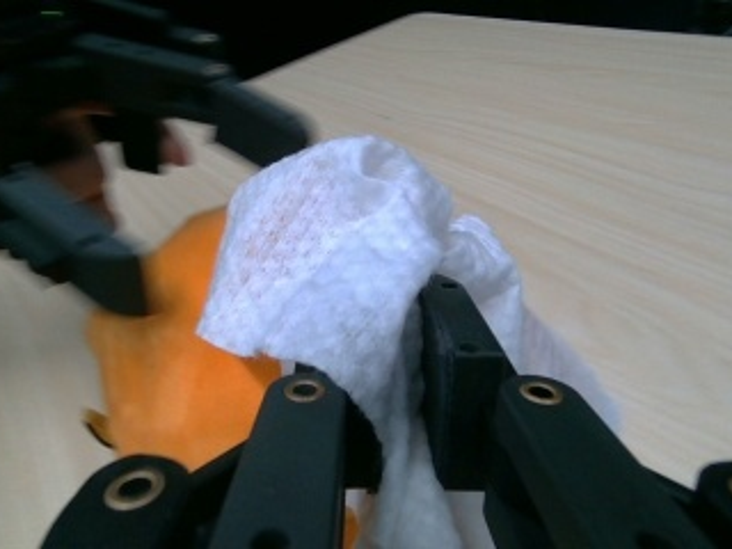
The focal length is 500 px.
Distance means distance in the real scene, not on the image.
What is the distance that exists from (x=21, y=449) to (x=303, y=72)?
480 mm

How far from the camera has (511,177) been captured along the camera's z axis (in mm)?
320

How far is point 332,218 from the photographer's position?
87 mm

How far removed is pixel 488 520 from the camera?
7.4 cm

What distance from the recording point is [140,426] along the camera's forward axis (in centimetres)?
10.2

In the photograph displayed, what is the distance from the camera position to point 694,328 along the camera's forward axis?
20.9 cm

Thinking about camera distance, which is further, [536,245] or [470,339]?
[536,245]

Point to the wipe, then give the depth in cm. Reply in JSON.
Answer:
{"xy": [328, 241], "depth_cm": 8.6}

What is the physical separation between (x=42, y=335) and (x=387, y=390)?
269 millimetres

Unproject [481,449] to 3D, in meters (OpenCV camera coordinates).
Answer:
(0.017, 0.026, 0.076)

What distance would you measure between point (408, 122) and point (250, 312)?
0.358 m

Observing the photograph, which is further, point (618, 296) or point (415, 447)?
point (618, 296)

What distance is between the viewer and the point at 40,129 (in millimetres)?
172

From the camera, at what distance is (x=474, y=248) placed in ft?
0.354

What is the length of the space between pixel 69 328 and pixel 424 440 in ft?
0.855

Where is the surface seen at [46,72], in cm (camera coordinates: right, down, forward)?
(-10.4, -6.6, 15.6)

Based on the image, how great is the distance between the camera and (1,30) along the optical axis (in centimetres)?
15.0

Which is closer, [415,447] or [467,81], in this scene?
[415,447]
